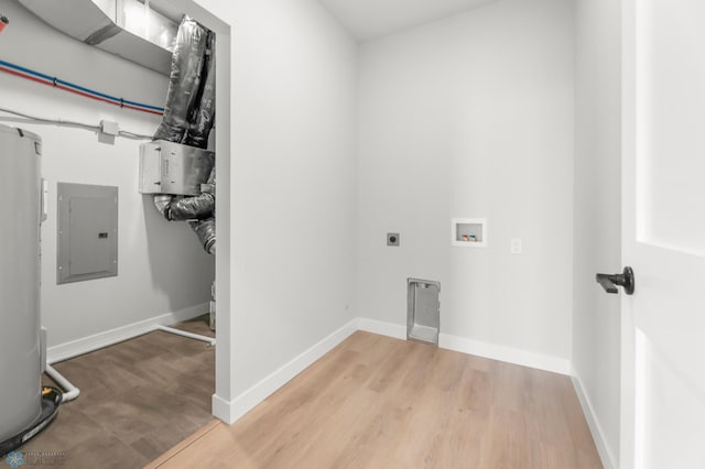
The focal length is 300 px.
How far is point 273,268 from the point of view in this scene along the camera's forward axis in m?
1.97

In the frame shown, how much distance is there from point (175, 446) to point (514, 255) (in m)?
2.47

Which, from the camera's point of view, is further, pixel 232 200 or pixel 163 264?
pixel 163 264

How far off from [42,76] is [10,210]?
5.18ft

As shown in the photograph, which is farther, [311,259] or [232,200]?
[311,259]

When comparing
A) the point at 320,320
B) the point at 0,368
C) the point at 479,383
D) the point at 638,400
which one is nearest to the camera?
the point at 638,400

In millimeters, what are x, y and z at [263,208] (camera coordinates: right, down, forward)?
(-559, -163, 1876)

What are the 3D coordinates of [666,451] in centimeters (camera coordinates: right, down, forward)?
(62, 43, 59)

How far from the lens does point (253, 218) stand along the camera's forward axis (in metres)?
1.81

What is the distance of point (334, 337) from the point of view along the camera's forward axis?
262cm

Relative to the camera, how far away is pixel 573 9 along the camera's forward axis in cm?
211

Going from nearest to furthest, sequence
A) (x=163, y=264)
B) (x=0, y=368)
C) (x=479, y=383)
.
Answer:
(x=0, y=368), (x=479, y=383), (x=163, y=264)

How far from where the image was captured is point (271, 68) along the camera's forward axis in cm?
191

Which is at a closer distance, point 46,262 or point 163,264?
point 46,262

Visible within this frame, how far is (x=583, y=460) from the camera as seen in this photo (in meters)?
1.40

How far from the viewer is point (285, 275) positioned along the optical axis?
2.08 metres

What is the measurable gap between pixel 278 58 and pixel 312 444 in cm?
228

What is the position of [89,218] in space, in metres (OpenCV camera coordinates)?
(-2.31, -0.14, 2.62)

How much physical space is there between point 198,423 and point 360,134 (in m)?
2.61

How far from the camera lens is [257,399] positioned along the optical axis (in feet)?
5.96

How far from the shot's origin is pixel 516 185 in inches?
90.7

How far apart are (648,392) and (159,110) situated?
394 cm

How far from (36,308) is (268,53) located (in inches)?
77.7
